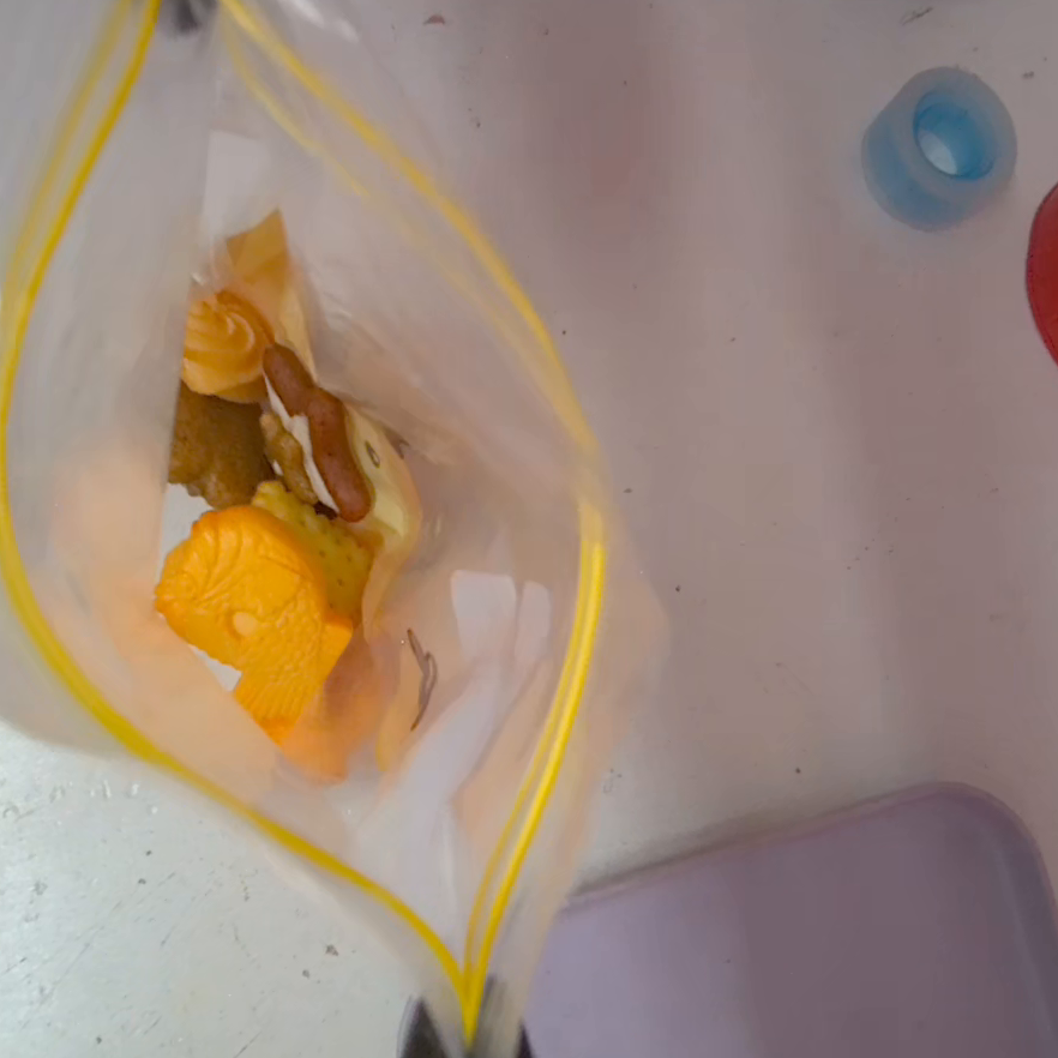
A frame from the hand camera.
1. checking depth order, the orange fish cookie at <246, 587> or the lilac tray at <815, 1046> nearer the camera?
The orange fish cookie
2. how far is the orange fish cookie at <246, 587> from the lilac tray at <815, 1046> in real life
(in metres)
Approximately 0.233 metres
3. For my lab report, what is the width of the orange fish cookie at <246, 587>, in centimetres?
Approximately 4.5 centimetres
